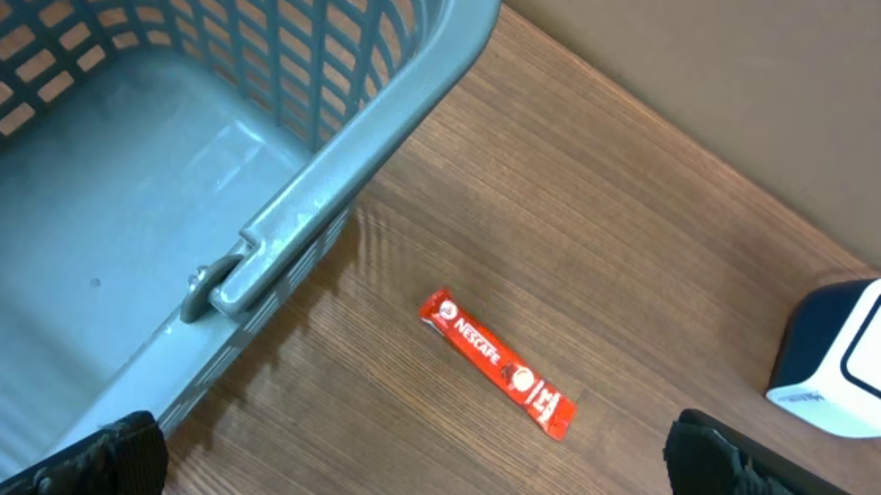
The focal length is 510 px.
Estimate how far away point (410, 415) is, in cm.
40.9
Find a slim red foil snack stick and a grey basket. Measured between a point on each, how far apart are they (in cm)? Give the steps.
Slim red foil snack stick: pixel (548, 406), depth: about 42.1 cm
Grey basket: pixel (165, 116), depth: about 41.7 cm
Offset across the image: about 39.7 cm
Depth offset = 42.1 - 41.7 = 0.4 cm
Total distance = sqrt(offset across the image^2 + depth offset^2) = sqrt(39.7^2 + 0.4^2) = 39.7 cm
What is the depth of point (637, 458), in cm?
42.7
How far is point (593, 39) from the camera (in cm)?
50.6
